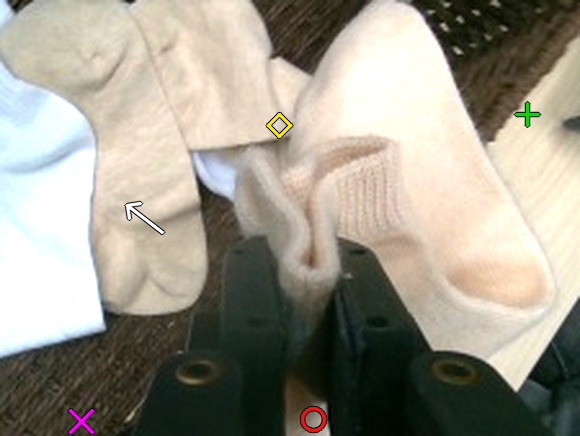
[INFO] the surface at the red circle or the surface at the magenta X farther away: The surface at the magenta X
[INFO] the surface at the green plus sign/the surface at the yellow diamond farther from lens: The surface at the green plus sign
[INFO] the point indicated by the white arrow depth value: 25.8 centimetres
